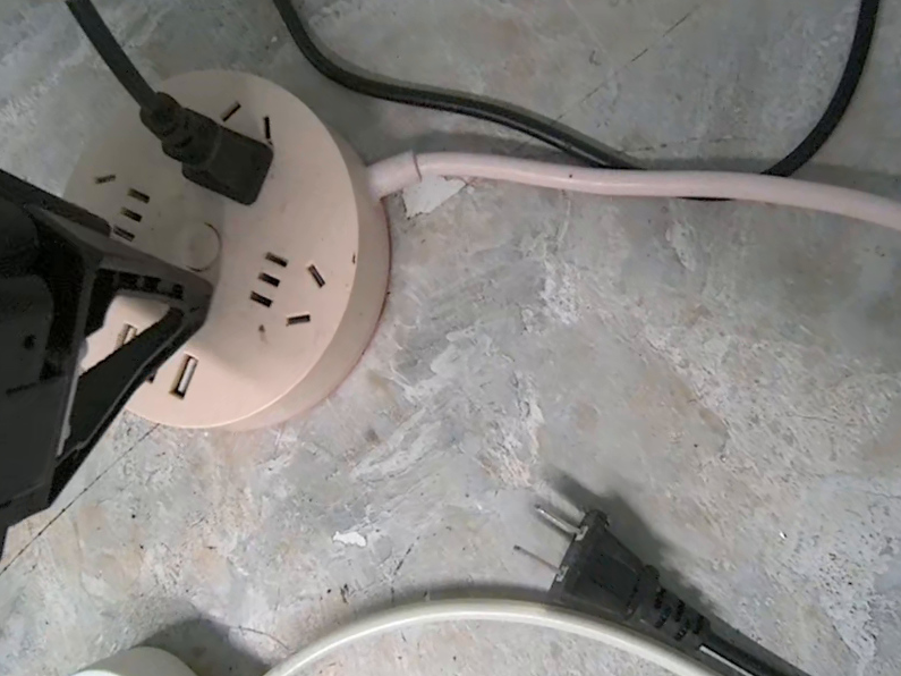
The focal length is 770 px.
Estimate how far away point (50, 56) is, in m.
0.30
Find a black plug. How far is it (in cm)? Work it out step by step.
Location: (222, 159)
Edge pixels: (141, 119), (264, 181)
Span in the image = √((264 - 141)² + (181 - 119)²) = 138 px
Physical span ≈ 4.0 cm
Depth = focal length · physical span / span in the image = 770 · 4.0 / 138 = 22.3 cm
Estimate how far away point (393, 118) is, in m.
0.27
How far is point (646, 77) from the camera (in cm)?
24.8
